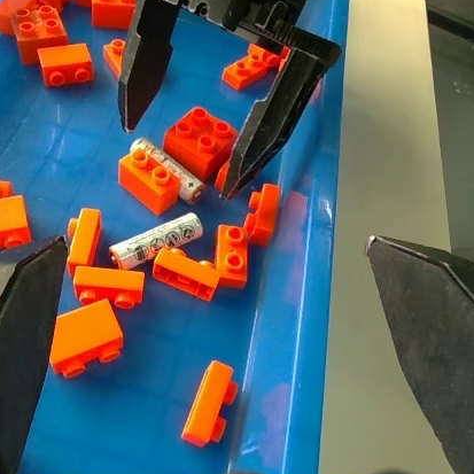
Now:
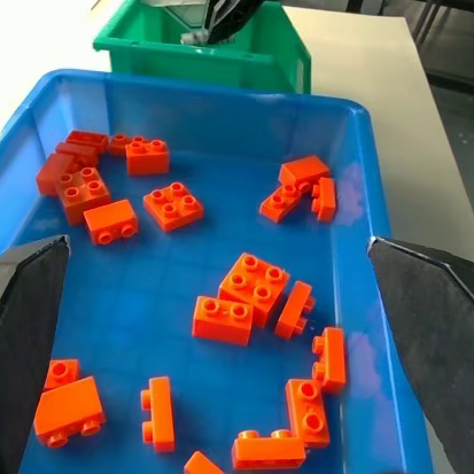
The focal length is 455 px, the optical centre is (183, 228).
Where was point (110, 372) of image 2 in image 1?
[44, 200]
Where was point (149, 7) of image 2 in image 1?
out of view
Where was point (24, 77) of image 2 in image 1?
out of view
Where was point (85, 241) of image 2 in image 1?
[36, 80]
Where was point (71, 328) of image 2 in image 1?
[10, 158]
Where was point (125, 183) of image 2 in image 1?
[87, 29]
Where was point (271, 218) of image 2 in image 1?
[232, 86]
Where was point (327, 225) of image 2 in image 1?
hidden
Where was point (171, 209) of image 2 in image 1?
hidden
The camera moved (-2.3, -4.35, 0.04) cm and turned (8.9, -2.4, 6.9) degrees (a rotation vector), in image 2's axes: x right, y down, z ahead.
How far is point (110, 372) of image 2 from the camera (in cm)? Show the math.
Match in image 1: (44, 200)
Lens distortion: small
Without the rotation = (44, 200) rotated by (-8.9, 2.4, -6.9) degrees = (66, 286)
Shift in y = 286 - 372 = -86 px
Pixels from centre = 286 - 228 = 58 px
Depth = (focal length * move down - pixels from centre * move ahead) / shift = (455 * (-4.35) - 58 * 0.04) / (-86) = (-1979.25 - 2.32) / (-86) = -1981.57 / (-86) = 23.0 cm
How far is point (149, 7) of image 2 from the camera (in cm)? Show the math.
Match in image 1: out of view, so can't triangulate
Depth by eye ~ 39.3 cm
